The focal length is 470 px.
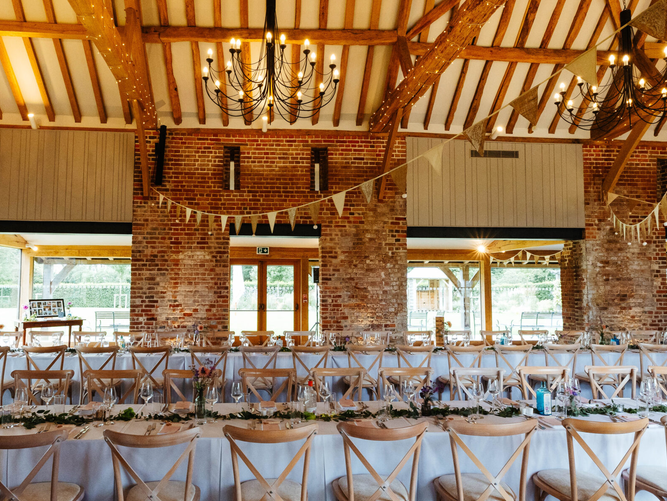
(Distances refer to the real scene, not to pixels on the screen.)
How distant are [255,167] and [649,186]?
303 inches

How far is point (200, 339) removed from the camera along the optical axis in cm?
765

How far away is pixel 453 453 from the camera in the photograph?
9.15ft

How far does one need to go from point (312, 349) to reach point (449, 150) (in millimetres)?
5334

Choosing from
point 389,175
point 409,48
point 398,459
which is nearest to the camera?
point 398,459

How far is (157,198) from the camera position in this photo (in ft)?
27.6

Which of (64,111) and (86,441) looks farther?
(64,111)

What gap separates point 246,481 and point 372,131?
7218mm

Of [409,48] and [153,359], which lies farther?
[409,48]

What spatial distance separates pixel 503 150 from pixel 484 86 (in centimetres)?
140

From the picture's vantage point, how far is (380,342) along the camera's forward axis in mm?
7514

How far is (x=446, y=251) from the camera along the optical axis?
12.9 m

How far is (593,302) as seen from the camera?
977 centimetres

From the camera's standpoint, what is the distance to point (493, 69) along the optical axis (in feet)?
28.9

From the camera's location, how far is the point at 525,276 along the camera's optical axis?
1393cm

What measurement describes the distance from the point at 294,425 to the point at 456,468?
103 cm

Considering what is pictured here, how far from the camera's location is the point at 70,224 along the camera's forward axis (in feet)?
26.5

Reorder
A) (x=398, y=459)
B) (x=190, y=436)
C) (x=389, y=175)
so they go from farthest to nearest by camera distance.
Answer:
(x=389, y=175) > (x=398, y=459) > (x=190, y=436)

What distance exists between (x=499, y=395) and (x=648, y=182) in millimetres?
7939

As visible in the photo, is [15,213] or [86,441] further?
[15,213]

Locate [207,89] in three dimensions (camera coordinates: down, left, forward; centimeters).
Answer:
(-278, 222, 817)

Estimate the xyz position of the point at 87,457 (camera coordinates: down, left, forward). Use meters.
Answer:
(1.30, 1.54, 2.73)

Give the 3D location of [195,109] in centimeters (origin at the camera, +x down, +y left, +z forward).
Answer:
(-255, 255, 851)
